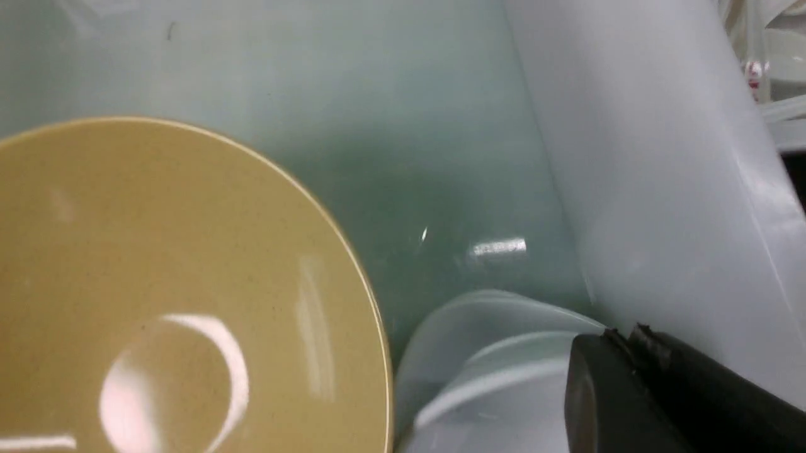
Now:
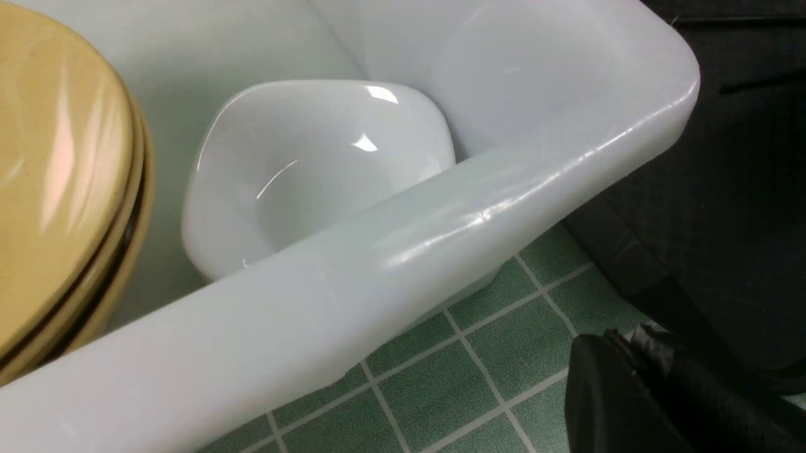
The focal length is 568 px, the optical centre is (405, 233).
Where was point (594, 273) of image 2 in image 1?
out of view
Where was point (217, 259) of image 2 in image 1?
out of view
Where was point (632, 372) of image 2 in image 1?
on the gripper
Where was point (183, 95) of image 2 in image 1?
[375, 189]
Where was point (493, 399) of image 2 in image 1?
out of view
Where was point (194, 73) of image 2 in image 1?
[390, 162]
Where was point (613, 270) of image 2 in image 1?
out of view
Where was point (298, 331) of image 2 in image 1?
out of view
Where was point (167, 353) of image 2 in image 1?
out of view
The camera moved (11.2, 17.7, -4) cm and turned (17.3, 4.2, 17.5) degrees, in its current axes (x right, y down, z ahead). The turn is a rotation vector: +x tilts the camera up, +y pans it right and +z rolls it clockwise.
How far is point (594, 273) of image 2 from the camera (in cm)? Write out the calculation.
In image 1: out of view, so can't triangulate
Depth ≈ 29.5 cm
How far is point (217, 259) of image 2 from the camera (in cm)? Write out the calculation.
In image 1: out of view, so can't triangulate
Depth ≈ 26.3 cm
